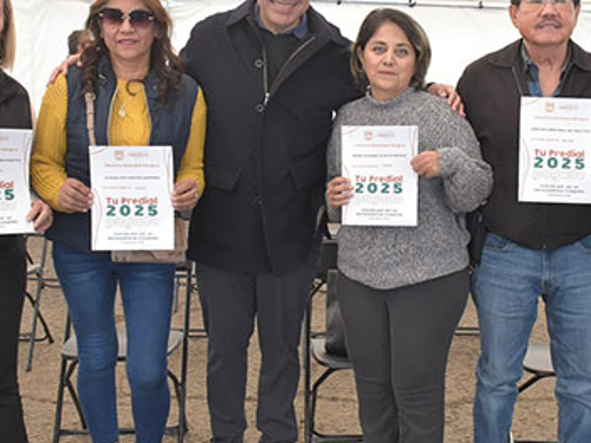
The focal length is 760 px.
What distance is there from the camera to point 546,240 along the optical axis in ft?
8.75

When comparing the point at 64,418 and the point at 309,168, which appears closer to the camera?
the point at 309,168

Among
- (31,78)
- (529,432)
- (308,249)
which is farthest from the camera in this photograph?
(31,78)

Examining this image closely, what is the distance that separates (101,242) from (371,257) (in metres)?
0.95

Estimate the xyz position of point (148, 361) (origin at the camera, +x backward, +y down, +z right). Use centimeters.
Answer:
(-298, 54, -56)

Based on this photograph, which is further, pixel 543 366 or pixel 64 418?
pixel 64 418

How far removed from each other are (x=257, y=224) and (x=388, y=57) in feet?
2.59

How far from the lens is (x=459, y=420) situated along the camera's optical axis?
13.5ft

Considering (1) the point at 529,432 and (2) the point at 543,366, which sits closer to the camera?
(2) the point at 543,366

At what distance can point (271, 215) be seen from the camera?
2901 millimetres

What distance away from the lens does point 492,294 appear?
279 cm

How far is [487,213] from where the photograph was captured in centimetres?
278

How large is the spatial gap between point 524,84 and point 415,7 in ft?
28.9

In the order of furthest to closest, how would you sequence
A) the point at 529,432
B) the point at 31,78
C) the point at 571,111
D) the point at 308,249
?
the point at 31,78 > the point at 529,432 > the point at 308,249 > the point at 571,111

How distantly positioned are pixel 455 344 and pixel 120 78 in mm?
3423

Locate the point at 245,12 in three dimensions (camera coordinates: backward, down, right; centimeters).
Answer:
(-289, -78, -18)

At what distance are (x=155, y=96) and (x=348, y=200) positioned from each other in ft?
2.59

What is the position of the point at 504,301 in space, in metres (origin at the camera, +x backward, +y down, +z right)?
(-2.77, 0.30, 0.77)

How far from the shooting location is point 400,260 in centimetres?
273

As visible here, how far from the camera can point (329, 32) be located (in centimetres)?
296

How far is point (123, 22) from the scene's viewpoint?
2.71 meters

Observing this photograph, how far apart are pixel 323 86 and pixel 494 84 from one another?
0.65m

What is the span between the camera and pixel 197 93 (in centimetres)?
285
